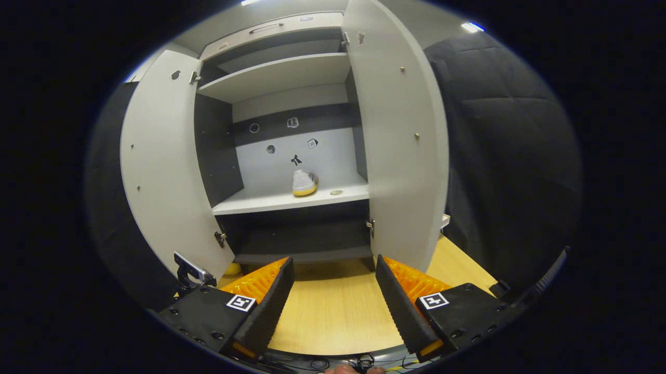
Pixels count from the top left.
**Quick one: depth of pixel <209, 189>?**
About 0.402 metres

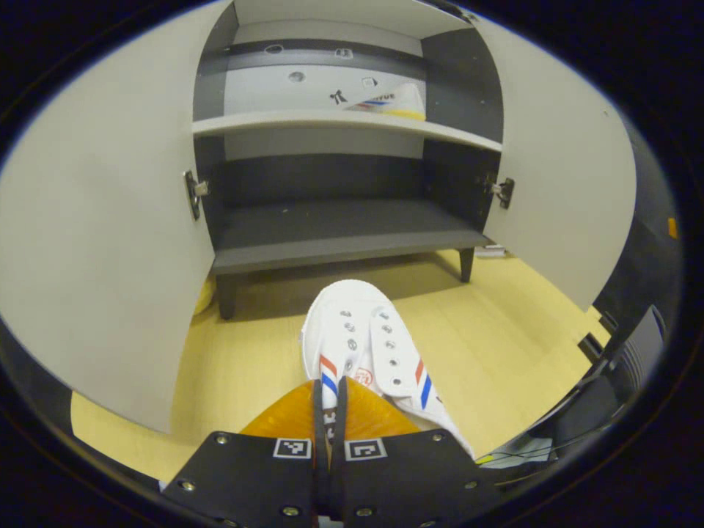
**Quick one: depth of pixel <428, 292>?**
About 0.377 metres

